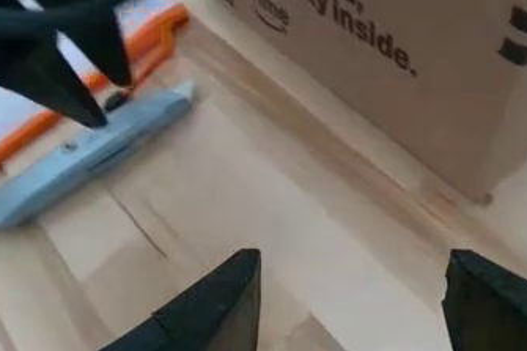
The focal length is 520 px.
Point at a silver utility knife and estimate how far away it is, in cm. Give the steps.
Pixel: (98, 148)
Edge pixels: (72, 139), (95, 175)
Size in the image = √((95 - 72)² + (175 - 139)²) = 43 px
Real size ≈ 2.6 cm
Depth = focal length × real size / size in the image = 520 × 2.6 / 43 = 31.4 cm
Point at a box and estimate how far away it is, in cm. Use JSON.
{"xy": [441, 2], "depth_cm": 21.5}
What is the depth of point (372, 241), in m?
0.294
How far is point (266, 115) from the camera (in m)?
0.351
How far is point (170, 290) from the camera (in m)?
0.290
